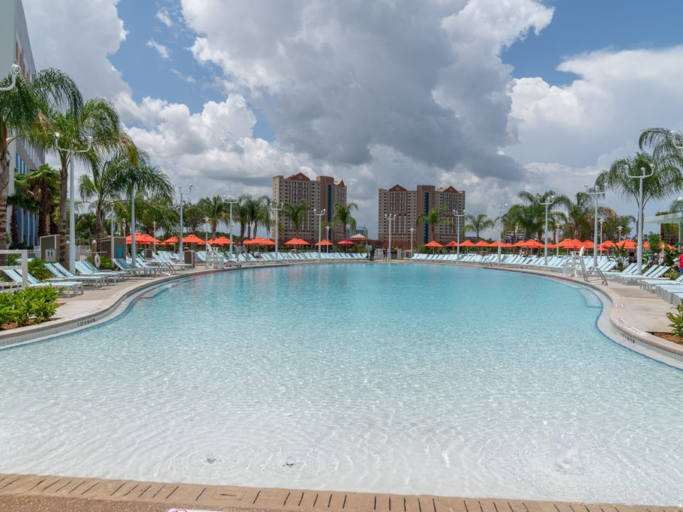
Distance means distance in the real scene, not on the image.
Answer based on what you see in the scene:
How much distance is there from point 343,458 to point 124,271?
16749mm

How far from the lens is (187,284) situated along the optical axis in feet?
61.0

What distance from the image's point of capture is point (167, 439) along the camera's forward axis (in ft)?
12.3

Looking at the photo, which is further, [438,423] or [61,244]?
[61,244]

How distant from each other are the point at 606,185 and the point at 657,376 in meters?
21.9

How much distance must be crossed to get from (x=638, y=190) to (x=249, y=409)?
2383 cm

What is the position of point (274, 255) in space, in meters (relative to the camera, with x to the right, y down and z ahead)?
(-5.08, -0.05, 38.02)

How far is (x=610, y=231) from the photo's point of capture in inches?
2227

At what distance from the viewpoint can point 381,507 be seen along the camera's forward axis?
8.40 feet

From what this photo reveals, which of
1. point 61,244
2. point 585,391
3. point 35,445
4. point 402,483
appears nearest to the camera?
point 402,483

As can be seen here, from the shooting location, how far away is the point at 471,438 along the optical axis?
3820 mm

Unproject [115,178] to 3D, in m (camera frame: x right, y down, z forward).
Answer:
(-10.15, -3.47, 22.62)

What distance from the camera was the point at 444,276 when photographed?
24232 millimetres

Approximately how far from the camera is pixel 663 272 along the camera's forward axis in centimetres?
1668

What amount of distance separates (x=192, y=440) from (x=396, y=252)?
5067cm

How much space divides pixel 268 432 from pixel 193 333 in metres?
4.63

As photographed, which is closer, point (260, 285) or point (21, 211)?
point (260, 285)

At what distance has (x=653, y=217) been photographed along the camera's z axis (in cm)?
2334

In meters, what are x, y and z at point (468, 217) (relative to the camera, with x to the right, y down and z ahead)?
(13.20, -3.98, 51.35)

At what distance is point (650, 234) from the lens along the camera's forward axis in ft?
163

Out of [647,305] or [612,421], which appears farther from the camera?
[647,305]

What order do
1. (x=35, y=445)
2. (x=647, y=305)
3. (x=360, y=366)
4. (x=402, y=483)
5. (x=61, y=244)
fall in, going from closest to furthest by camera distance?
(x=402, y=483) → (x=35, y=445) → (x=360, y=366) → (x=647, y=305) → (x=61, y=244)

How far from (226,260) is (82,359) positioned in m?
24.6
